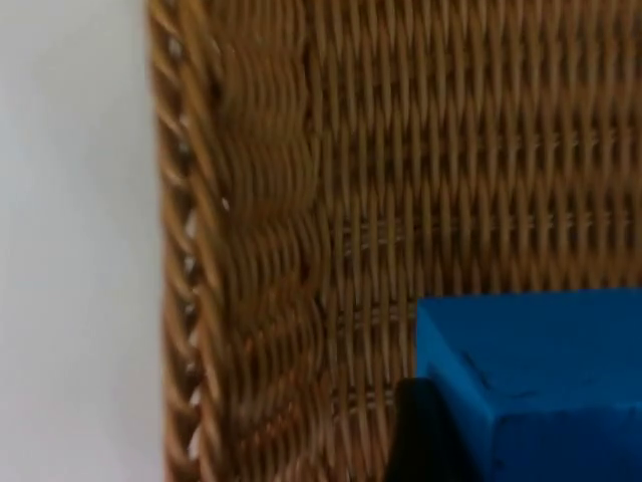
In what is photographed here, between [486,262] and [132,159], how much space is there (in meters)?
0.119

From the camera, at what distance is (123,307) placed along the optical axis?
202 millimetres

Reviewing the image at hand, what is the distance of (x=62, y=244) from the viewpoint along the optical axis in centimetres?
20.5

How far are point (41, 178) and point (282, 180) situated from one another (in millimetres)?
87

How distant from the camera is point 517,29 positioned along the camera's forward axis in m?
0.189

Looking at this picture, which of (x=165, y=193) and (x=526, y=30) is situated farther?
(x=526, y=30)

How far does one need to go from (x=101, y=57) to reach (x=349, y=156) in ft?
0.296

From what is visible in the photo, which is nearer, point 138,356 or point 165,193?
point 165,193

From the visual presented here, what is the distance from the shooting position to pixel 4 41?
0.210 meters

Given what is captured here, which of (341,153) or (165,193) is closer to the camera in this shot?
(165,193)

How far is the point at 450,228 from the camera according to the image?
7.51 inches

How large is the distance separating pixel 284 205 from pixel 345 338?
0.152 feet

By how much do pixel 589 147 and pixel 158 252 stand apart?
0.139m

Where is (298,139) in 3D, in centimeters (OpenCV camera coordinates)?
(-0.8, -3.5, 18.8)

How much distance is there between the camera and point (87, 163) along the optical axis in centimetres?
20.5

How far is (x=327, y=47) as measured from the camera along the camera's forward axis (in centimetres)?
19.2

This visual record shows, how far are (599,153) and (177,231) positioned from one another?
129mm

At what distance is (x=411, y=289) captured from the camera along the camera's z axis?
19.1cm

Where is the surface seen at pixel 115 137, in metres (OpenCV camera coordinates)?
(-0.069, -0.038, 0.205)

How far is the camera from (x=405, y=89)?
0.191 metres

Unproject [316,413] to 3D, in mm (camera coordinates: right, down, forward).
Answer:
(-3, 48, 185)
